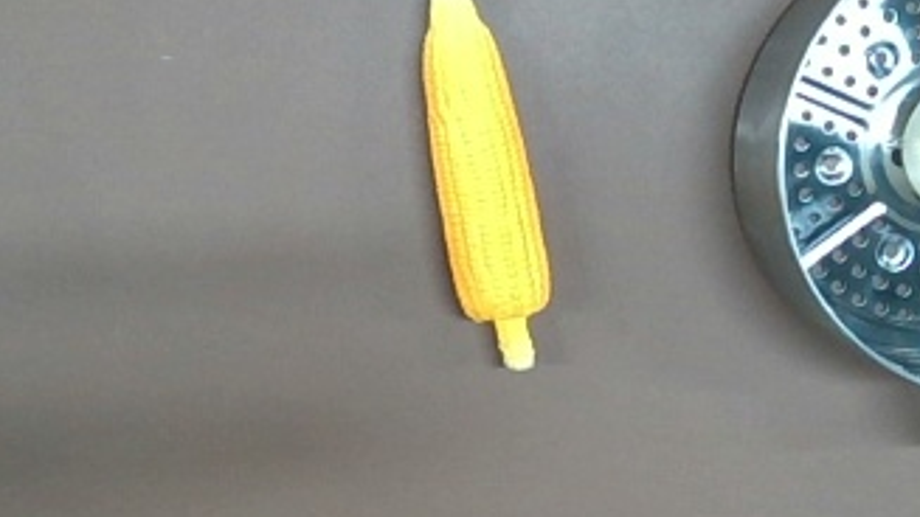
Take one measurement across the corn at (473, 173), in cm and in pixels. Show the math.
Real span ~ 4.7 cm
Endpoints: (437, 180), (528, 163)
Span in pixels = sqrt((528 - 437)**2 + (180 - 163)**2) = 93 px
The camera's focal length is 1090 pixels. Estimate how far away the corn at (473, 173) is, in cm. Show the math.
Depth = focal length * real span / span in pixels = 1090 * 4.7 / 93 = 55.1 cm
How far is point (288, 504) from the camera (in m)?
0.61
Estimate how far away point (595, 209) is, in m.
0.59
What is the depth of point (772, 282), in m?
0.58
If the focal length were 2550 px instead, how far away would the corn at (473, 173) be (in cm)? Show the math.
Depth = focal length * real span / span in pixels = 2550 * 4.7 / 93 = 128.9 cm
